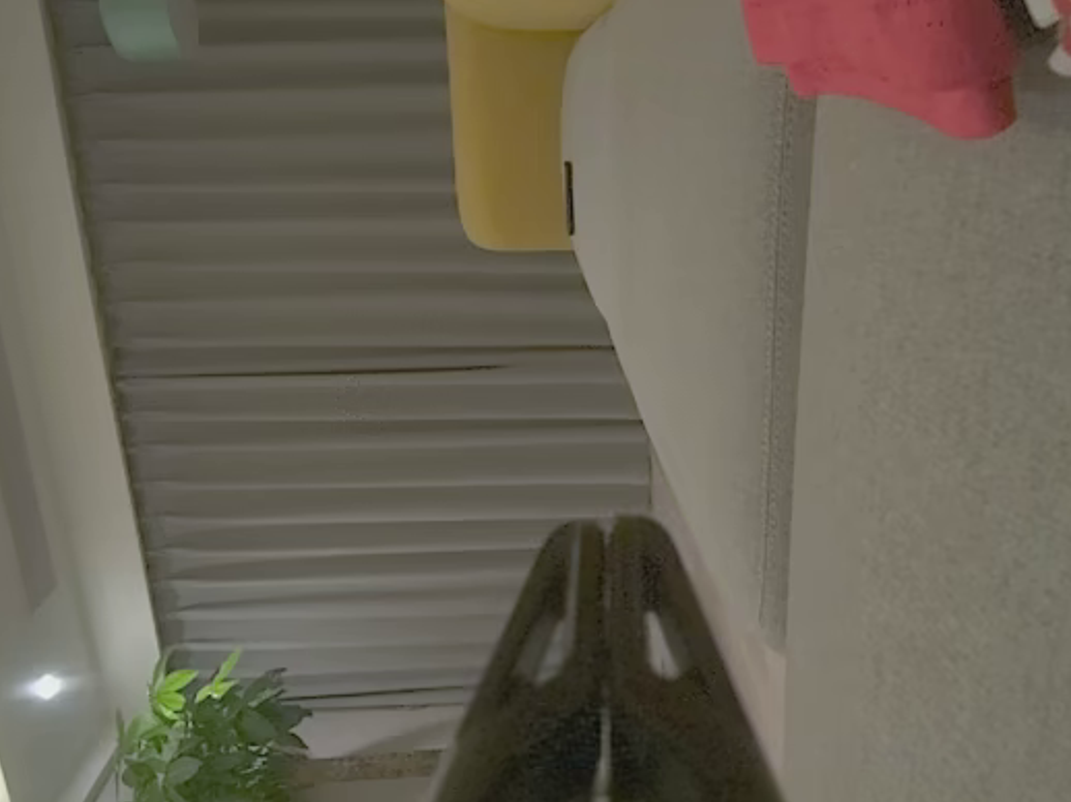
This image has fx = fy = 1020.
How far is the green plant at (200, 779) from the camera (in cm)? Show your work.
Actual span ≈ 59.3 cm
Edges: (115, 785), (295, 774)
Span in the image = sqrt((295 - 115)^2 + (785 - 774)^2) = 180 px
Distance = focal length * actual span / span in the image = 1020 * 59.3 / 180 = 336.0 cm
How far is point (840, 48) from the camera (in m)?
0.24
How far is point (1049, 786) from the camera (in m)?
0.21
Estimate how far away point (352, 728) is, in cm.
423.6
